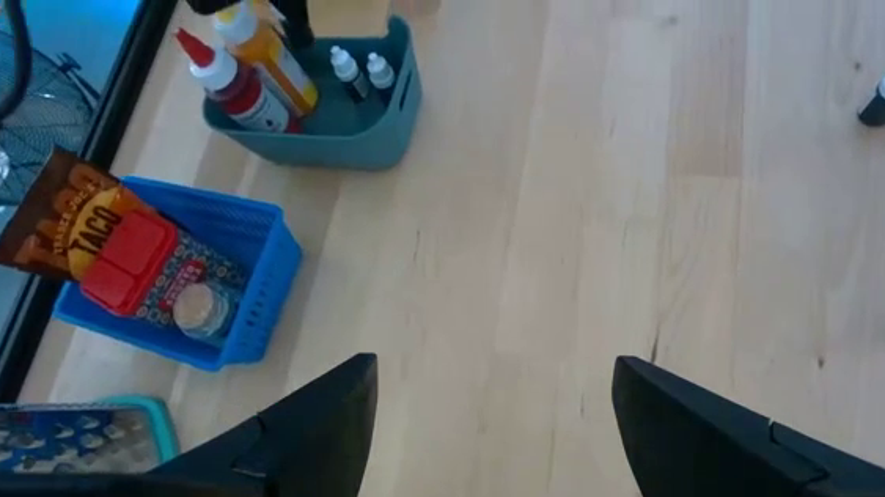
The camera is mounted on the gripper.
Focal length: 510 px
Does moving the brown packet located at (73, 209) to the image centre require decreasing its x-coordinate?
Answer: No
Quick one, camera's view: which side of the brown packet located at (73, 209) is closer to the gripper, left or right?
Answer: Right
